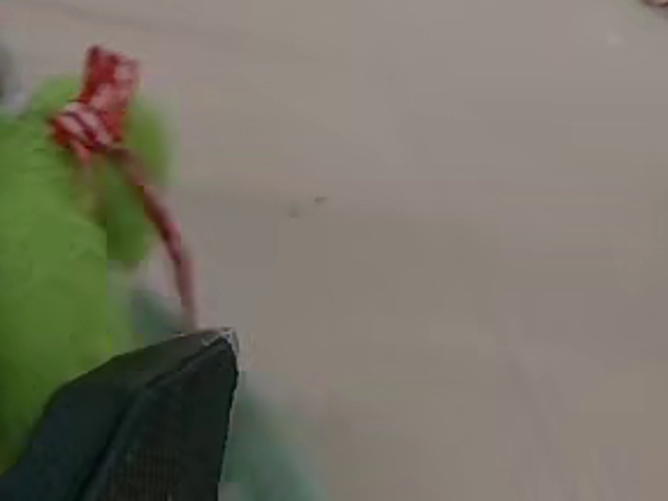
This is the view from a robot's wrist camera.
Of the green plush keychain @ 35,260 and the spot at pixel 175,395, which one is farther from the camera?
My answer is the green plush keychain @ 35,260.
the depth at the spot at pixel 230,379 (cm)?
Around 10.2 centimeters.
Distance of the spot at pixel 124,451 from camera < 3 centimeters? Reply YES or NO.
NO
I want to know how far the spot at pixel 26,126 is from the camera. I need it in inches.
Close to 5.9 inches.
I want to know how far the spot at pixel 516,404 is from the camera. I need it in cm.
31.6 centimeters.
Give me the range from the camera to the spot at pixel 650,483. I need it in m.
0.300 meters.
